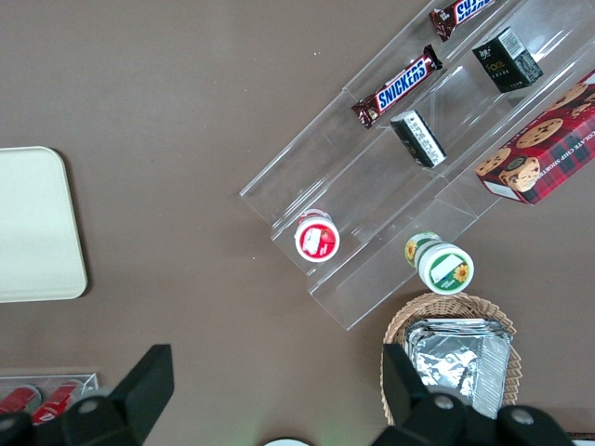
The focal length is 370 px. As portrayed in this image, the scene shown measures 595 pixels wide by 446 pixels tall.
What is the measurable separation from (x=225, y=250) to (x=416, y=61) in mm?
394

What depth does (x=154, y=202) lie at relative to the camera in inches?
23.08

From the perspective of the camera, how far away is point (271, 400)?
67.0 centimetres

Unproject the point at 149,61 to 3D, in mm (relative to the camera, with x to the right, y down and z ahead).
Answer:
(-224, -231, 539)

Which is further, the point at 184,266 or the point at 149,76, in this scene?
the point at 184,266

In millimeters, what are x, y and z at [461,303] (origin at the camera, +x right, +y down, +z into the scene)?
(258, 135, 603)

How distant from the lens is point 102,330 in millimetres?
640

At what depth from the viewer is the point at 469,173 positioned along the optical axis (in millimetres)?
471

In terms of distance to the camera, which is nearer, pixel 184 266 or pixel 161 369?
pixel 161 369

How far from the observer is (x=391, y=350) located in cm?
13.0

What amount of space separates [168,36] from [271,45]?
0.484 feet

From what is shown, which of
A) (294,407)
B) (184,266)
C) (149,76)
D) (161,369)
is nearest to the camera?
(161,369)

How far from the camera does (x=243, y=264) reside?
611mm

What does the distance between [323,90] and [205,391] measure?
555mm

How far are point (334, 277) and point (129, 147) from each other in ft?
1.219

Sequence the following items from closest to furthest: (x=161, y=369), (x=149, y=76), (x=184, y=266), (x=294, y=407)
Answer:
(x=161, y=369)
(x=149, y=76)
(x=184, y=266)
(x=294, y=407)

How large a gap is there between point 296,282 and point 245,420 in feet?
0.931

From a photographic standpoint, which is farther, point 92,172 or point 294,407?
point 294,407

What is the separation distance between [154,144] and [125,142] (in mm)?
43

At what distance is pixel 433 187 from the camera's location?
1.628 feet

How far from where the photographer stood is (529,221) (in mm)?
598

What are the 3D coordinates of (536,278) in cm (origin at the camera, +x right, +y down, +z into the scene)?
(39.1, 9.7, 62.2)

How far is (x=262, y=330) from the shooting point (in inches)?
25.16
